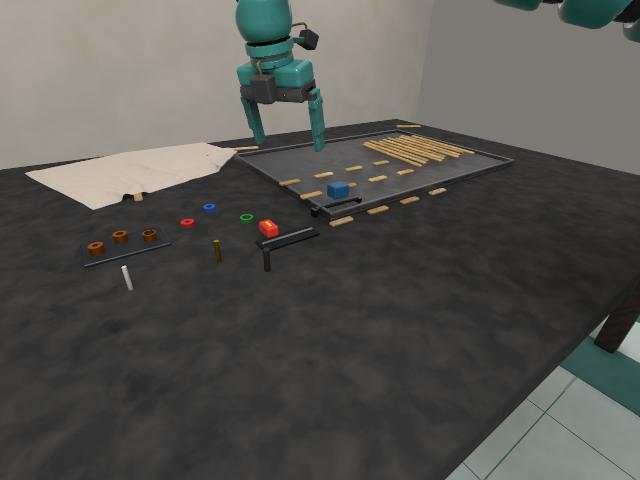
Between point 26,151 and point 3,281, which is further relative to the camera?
point 26,151

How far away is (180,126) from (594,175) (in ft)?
7.77

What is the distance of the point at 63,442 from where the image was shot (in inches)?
15.40

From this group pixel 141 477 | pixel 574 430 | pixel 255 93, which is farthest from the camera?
pixel 574 430

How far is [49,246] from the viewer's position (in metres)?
0.76

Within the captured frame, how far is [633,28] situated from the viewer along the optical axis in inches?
11.70

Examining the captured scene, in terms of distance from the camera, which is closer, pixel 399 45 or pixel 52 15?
pixel 52 15

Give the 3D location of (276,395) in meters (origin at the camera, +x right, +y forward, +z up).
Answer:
(-0.058, 0.450, -0.206)

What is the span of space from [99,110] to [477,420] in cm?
249.3

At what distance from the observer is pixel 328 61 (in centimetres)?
284.4

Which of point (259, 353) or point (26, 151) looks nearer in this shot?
point (259, 353)

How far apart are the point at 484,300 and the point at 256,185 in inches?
29.77

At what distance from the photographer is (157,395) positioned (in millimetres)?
446

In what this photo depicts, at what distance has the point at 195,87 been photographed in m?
2.34

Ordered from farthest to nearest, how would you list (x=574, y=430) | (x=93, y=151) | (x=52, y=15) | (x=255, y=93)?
(x=93, y=151), (x=52, y=15), (x=574, y=430), (x=255, y=93)

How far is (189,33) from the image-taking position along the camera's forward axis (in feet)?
7.18

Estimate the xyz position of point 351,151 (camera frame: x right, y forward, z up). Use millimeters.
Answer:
(135, 1455, 379)

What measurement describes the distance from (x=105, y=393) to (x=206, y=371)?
127mm

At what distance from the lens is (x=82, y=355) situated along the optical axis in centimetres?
49.9

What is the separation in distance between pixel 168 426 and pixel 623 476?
1399 millimetres

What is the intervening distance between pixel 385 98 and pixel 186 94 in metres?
1.93

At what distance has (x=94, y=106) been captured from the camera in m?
2.06

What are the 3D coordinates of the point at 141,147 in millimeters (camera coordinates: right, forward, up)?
(-1212, 2307, 628)
